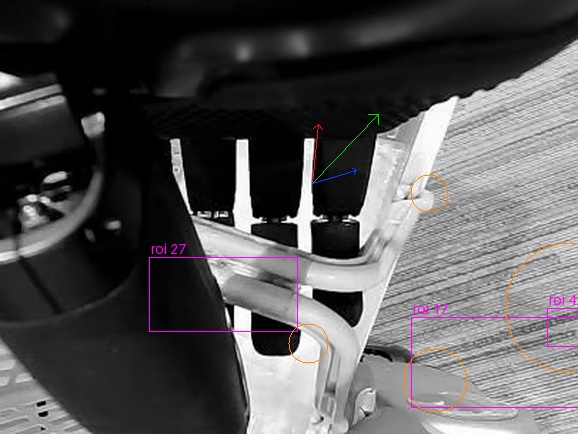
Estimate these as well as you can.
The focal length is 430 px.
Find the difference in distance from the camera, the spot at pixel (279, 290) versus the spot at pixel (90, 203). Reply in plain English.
The camera's distance to the spot at pixel (279, 290) is greater than its distance to the spot at pixel (90, 203) by 0.051 metres.
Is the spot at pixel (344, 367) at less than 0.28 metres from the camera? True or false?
True
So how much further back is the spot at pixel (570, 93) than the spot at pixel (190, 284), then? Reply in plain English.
Measured from the camera, the spot at pixel (570, 93) sits behind the spot at pixel (190, 284) by 0.604 metres.
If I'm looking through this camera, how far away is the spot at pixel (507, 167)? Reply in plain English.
Judging by eye, the spot at pixel (507, 167) is 0.653 metres from the camera.
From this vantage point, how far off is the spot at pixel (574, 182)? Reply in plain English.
The spot at pixel (574, 182) lies at roughly 0.633 metres from the camera.
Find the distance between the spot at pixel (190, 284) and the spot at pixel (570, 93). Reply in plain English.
The direct distance between the spot at pixel (190, 284) and the spot at pixel (570, 93) works out to 0.745 metres.
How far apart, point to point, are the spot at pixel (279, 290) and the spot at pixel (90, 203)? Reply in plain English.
distance from the spot at pixel (279, 290) to the spot at pixel (90, 203) is roughly 0.058 metres
